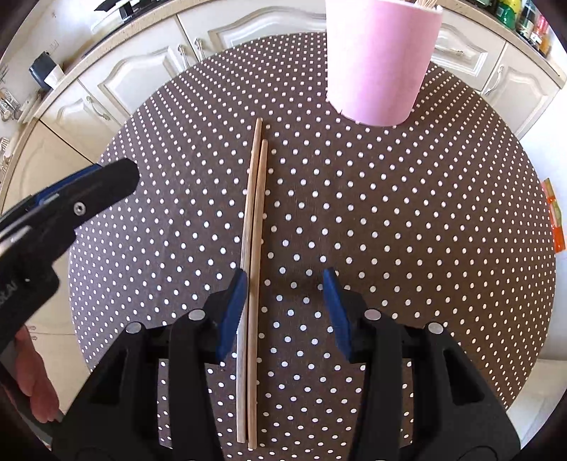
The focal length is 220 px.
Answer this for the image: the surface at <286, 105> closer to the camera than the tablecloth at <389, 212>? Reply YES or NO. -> NO
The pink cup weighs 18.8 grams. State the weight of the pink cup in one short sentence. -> The pink cup weighs 18.8 grams.
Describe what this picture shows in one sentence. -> A black gripper with blue-tipped fingers is over a round table with a dark polka-dot covering, where two thin wooden sticks lie side by side near a pink cup, with white cabinets in the background.
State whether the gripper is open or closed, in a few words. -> The gripper is open.
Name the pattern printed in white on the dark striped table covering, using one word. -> Dots
